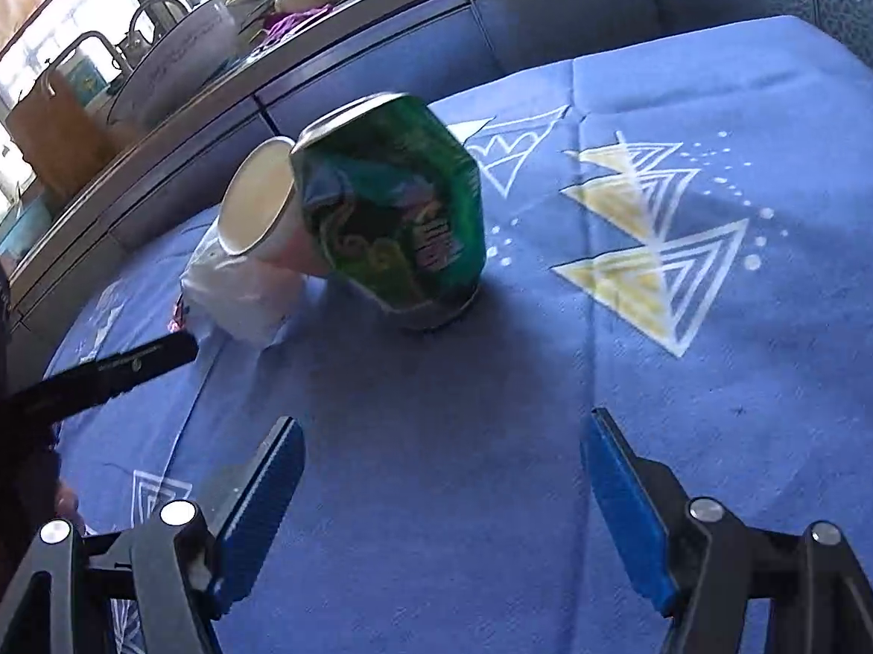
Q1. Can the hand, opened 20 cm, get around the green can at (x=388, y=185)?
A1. Yes

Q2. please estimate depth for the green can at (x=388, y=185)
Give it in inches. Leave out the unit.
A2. 7

